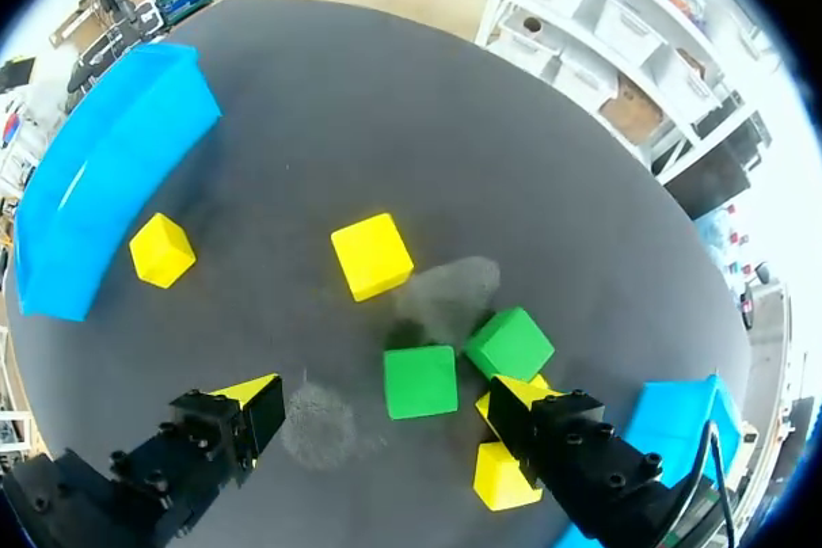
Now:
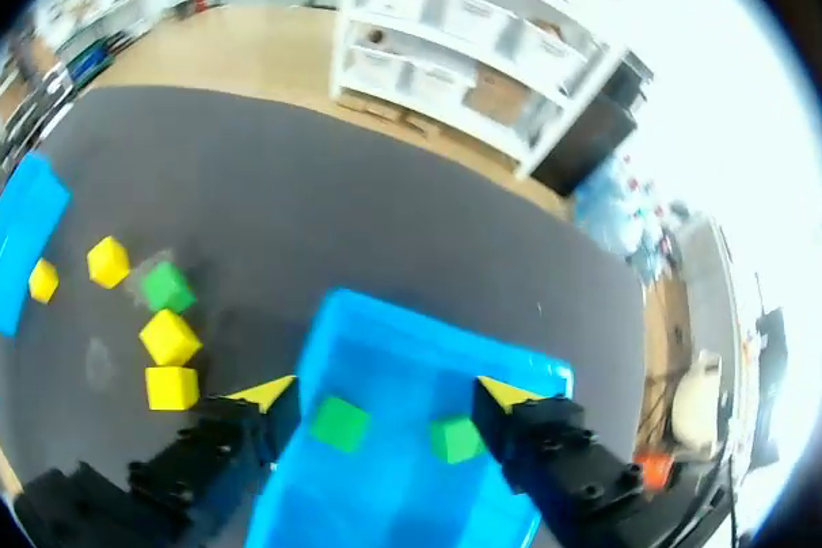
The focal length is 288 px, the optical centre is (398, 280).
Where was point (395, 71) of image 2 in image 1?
[541, 61]
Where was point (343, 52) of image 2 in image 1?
[490, 29]
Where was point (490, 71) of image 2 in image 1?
[631, 87]
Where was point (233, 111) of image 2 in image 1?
[506, 74]
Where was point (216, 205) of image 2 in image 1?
[542, 206]
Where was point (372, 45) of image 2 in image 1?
[523, 30]
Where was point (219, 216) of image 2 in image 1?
[550, 225]
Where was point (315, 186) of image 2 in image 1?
[630, 221]
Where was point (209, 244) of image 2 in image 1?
[546, 265]
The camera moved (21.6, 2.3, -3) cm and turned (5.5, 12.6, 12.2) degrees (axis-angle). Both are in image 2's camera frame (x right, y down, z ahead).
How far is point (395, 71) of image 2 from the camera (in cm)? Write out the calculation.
Match in image 1: (541, 61)
Lens distortion: too large to triangulate
Depth by eye ≈ 107.4 cm
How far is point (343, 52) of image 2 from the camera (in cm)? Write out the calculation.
Match in image 1: (490, 29)
Lens distortion: too large to triangulate
Depth by eye ≈ 103.3 cm
